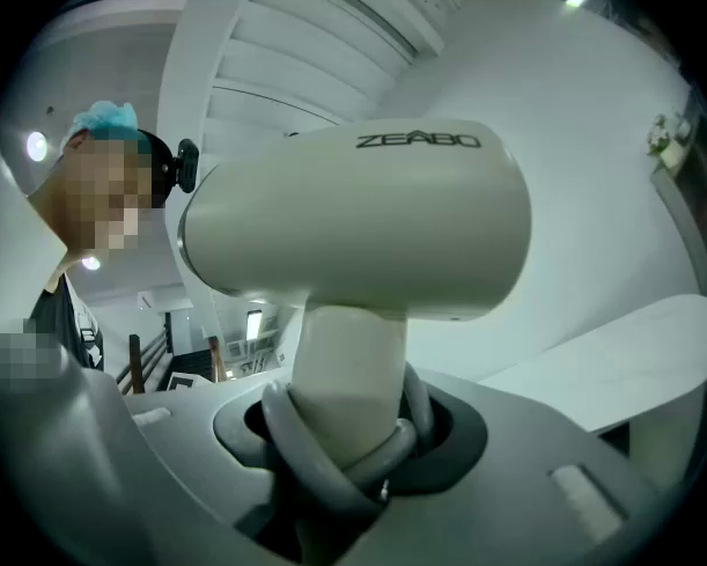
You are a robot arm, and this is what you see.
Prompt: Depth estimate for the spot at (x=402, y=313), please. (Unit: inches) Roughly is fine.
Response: It's roughly 3 in from the lens.

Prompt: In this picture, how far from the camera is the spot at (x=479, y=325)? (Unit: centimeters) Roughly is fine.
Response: That's 59 cm.

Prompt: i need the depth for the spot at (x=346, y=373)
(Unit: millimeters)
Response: Maybe 66 mm.

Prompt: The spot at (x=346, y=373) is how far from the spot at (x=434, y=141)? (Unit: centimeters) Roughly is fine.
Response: Roughly 9 cm.

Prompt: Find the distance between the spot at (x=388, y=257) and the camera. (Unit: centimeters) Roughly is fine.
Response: Looks like 5 cm.

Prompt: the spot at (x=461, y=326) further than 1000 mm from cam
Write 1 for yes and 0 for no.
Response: 0

